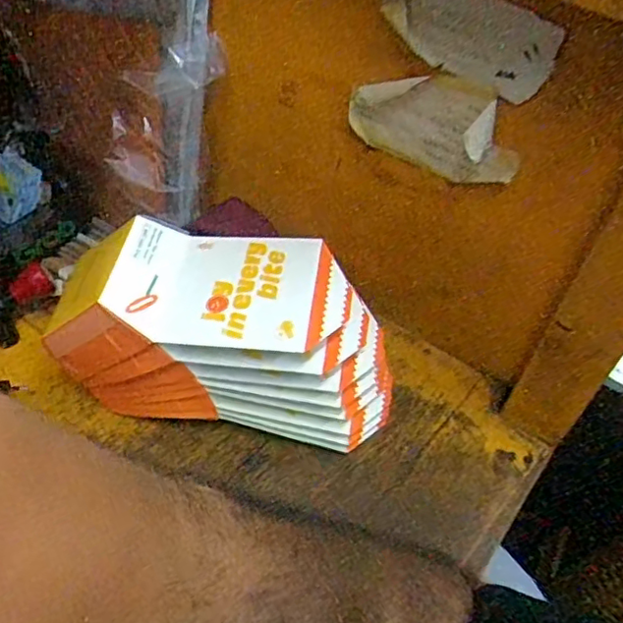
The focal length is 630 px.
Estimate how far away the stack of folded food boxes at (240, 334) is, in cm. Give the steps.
Edge pixels: (46, 327), (392, 389)
Physical span ~ 28.4 cm
Apparent span = sqrt((392 - 46)**2 + (389 - 327)**2) = 352 px
Distance = focal length * physical span / apparent span = 630 * 28.4 / 352 = 50.8 cm
